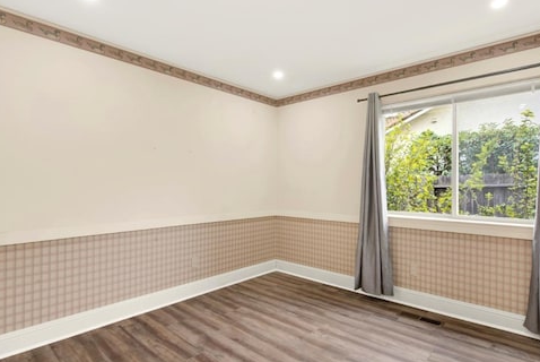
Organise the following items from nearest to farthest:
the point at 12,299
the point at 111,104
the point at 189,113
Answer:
1. the point at 12,299
2. the point at 111,104
3. the point at 189,113

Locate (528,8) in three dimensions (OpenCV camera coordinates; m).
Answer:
(1.88, -1.25, 2.05)

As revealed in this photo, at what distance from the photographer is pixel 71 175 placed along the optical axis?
8.93 feet

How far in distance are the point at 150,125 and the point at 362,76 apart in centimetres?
242

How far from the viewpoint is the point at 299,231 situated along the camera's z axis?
4.23 meters

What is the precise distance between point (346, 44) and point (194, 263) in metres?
2.81

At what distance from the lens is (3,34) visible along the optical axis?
96.0 inches

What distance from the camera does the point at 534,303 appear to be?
2.28 m

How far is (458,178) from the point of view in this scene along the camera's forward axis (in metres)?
2.89

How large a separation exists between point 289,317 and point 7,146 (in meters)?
2.71

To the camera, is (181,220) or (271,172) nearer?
(181,220)

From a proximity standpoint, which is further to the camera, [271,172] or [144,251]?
[271,172]

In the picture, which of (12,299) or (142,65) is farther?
(142,65)

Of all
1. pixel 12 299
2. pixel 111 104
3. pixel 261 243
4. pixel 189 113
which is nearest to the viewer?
pixel 12 299

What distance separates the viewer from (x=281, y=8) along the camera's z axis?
2.25 meters

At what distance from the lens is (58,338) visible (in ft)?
8.61

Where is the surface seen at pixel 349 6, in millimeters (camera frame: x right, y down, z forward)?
(587, -1265, 2162)

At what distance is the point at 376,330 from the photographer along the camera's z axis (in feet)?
8.54

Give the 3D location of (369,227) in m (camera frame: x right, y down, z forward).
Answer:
(1.14, 0.53, 3.32)

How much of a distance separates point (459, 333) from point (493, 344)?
0.26 metres

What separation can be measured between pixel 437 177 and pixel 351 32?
5.56ft

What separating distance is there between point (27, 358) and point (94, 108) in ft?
6.61

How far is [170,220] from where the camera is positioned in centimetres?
334
